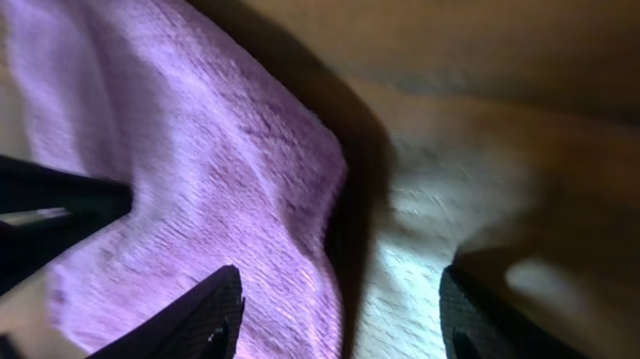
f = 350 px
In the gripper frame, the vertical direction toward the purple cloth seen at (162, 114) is up.
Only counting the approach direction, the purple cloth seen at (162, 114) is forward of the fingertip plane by 7.7 cm.
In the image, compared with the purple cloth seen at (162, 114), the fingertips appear lower.
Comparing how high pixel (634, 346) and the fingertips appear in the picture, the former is lower.
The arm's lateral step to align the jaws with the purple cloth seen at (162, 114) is 7.9 cm left.
